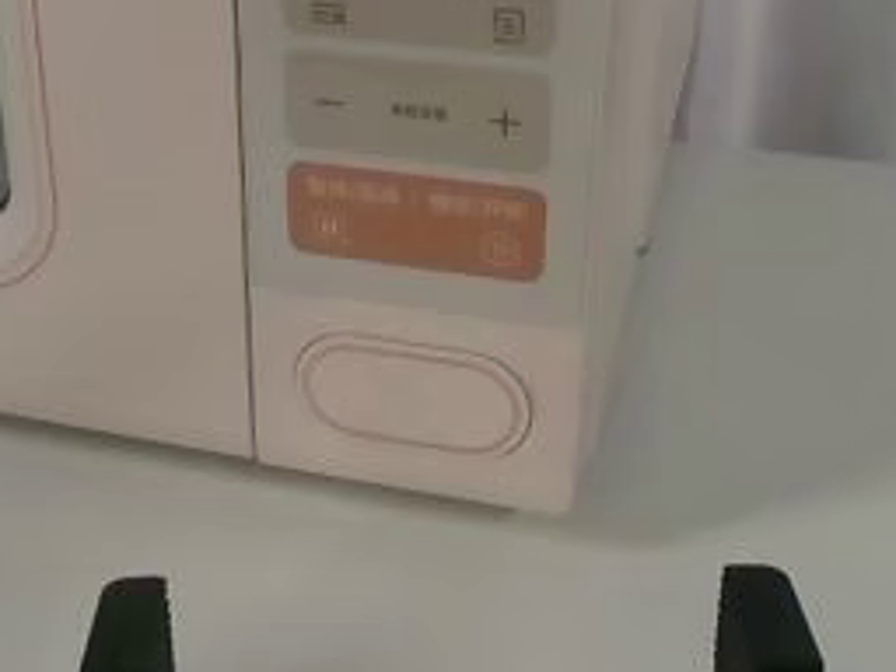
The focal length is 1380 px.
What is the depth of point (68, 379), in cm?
35.5
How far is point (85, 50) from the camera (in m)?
0.314
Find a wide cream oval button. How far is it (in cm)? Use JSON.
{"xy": [376, 390], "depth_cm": 32.9}
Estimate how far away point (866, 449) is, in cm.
37.8
